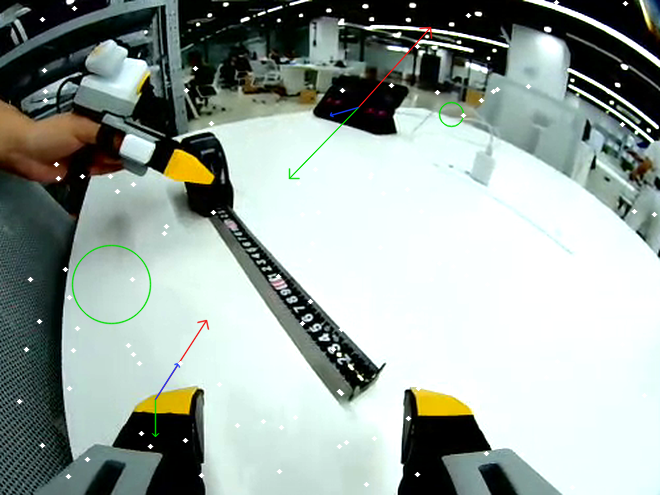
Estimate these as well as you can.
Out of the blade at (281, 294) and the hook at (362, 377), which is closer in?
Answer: hook
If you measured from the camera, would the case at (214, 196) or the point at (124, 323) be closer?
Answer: point at (124, 323)
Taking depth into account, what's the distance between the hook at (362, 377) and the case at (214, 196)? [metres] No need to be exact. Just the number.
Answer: 0.23
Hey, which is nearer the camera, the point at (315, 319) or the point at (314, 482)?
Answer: point at (314, 482)
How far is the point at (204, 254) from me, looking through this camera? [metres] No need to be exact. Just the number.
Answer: 0.24
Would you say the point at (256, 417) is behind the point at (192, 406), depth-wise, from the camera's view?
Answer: Yes
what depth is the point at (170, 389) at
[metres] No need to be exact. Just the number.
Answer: 0.14
